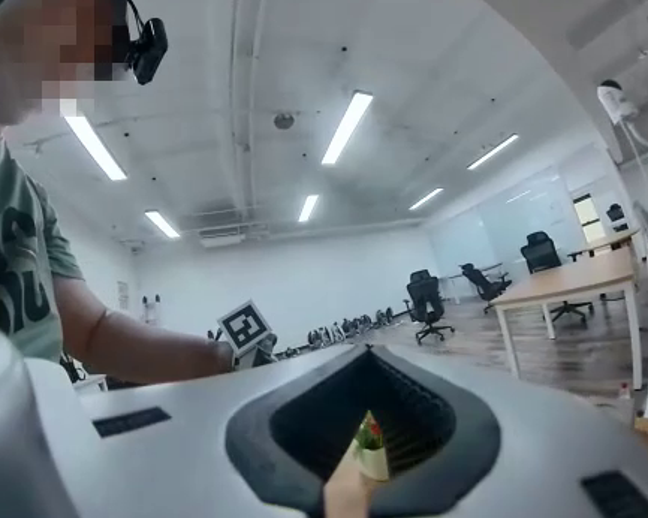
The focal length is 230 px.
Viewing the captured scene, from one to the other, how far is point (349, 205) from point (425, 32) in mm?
4329

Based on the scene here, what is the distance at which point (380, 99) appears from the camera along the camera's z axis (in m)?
2.75

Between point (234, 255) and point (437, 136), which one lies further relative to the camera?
point (234, 255)

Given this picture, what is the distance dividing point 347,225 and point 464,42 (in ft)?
14.79

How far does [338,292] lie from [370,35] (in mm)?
5018

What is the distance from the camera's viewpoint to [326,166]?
4.29m

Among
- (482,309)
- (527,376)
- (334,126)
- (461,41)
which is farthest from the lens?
(482,309)

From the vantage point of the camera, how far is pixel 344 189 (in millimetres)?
5319

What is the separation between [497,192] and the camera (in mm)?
4073

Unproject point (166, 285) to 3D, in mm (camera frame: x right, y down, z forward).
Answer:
(-3590, 634, 4872)

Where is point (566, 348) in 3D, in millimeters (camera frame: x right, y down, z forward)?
(2133, 905, 1278)

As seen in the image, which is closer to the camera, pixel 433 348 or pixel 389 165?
pixel 433 348

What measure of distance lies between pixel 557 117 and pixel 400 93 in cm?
326.0

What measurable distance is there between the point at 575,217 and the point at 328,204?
18.095 ft

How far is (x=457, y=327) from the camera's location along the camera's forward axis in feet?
10.83

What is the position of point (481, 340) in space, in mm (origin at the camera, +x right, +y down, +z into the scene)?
(1965, 1114, 2404)

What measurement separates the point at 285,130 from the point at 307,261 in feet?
10.31

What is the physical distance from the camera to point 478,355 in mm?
2074

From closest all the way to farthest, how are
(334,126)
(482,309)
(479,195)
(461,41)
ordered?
1. (461,41)
2. (334,126)
3. (482,309)
4. (479,195)

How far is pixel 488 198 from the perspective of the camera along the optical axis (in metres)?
4.31

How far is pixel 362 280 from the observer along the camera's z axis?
5737 millimetres

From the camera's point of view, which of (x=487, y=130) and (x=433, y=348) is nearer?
(x=433, y=348)

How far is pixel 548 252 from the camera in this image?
6.469ft
